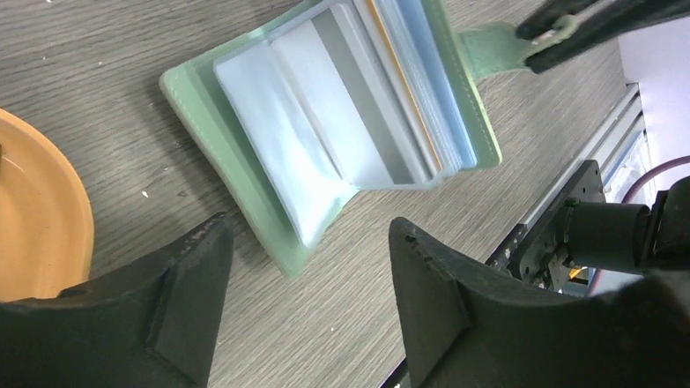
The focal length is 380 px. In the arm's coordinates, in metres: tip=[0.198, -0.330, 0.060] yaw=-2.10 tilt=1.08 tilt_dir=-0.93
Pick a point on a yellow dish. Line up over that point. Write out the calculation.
Yellow dish: at (40, 246)
Where the gripper would land: (271, 221)
Gap right in the picture ≈ -0.087 m
Gap up in the picture ≈ -0.007 m
Picture right, in the arm's axes = (cos(yaw), sin(yaw)) = (cos(-2.10), sin(-2.10)) = (-0.505, -0.863)
Picture up, in the arm's axes = (-sin(yaw), cos(yaw)) = (0.863, -0.505)
Move = gap right × picture right + gap up × picture up = -0.087 × (-0.505, -0.863) + (-0.007) × (0.863, -0.505) = (0.038, 0.079) m
Target = tip + move = (0.198, -0.330) + (0.038, 0.079) = (0.236, -0.251) m
Length of the move = √(0.038² + 0.079²) = 0.088 m
Lined up before the move (within 0.02 m)? 0.088 ≥ 0.02, so no
